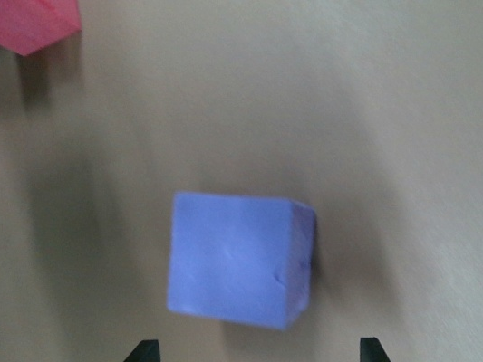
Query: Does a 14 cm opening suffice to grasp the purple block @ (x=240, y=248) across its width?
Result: yes
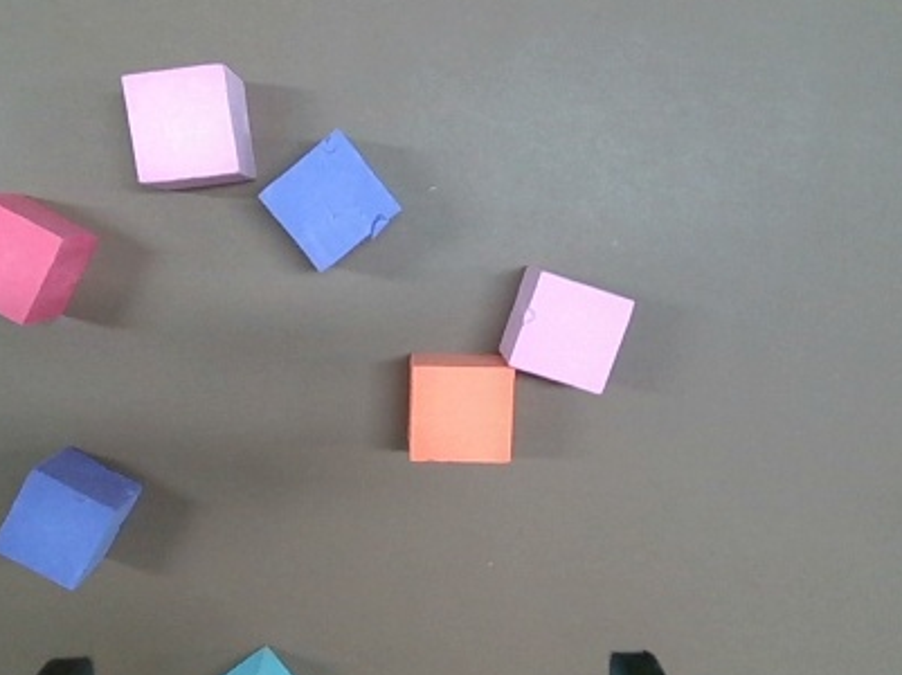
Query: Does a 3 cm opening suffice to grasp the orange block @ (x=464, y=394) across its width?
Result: no
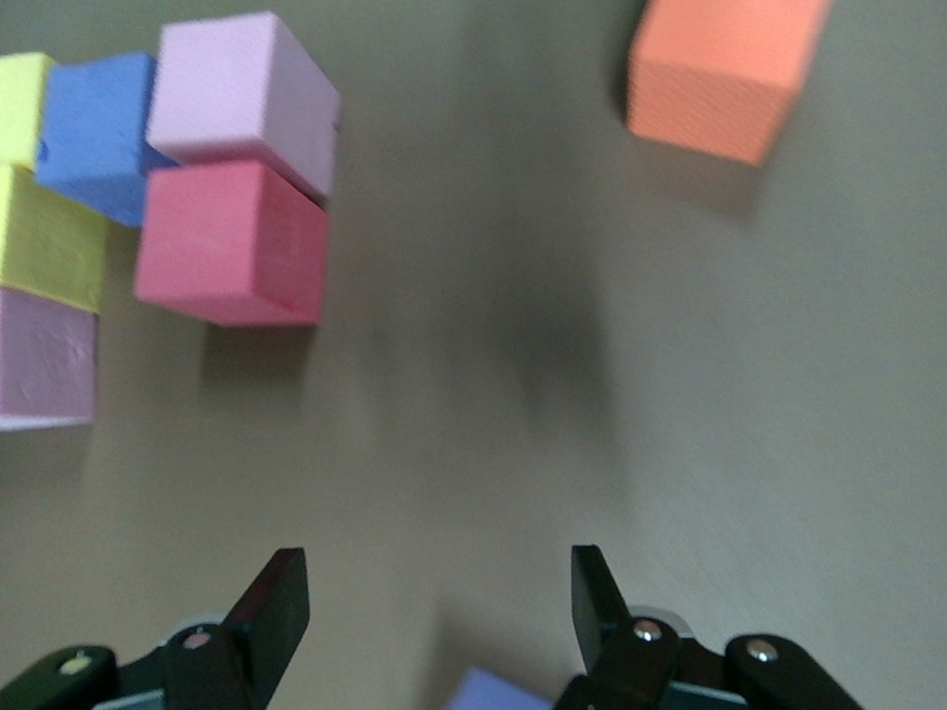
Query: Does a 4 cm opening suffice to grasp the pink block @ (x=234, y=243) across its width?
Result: no
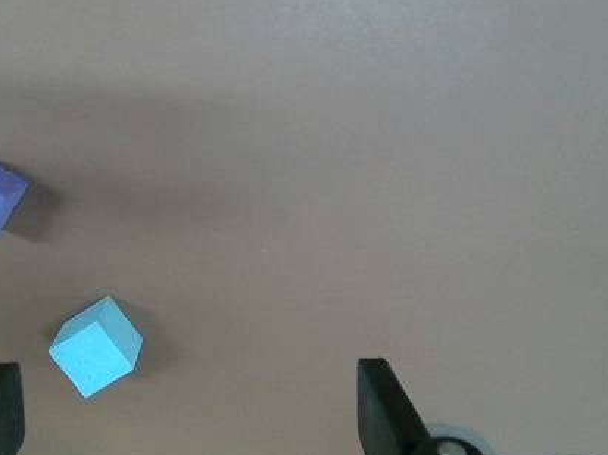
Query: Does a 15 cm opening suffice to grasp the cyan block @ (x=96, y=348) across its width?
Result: yes
